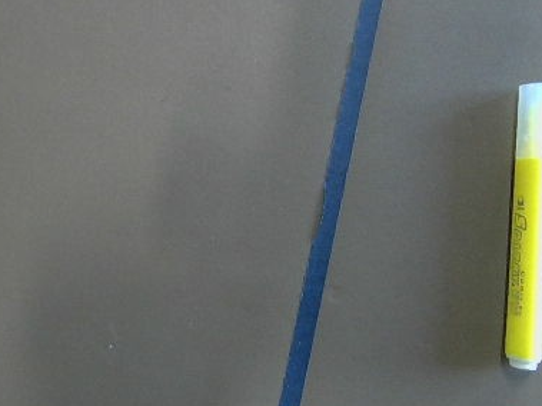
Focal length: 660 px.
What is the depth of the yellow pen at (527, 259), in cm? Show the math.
Physical size: about 13.4 cm
Opposite edges: (523, 369), (535, 83)
Apparent size = sqrt((535 - 523)^2 + (369 - 83)^2) = 286 px
Depth = focal length * physical size / apparent size = 660 * 13.4 / 286 = 30.9 cm
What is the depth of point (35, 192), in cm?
34.7
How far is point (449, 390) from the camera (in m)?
0.320
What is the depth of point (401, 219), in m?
0.327
